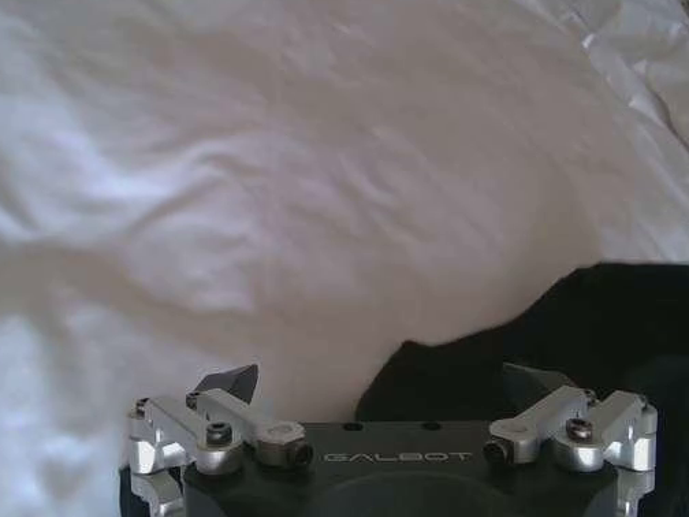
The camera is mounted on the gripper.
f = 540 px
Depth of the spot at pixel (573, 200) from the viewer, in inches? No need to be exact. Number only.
23
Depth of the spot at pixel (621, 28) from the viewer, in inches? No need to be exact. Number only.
43
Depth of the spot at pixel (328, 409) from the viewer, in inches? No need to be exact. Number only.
12
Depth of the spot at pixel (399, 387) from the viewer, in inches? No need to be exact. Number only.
12
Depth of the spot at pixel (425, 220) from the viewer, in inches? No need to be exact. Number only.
18
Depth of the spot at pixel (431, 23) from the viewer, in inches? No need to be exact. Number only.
29
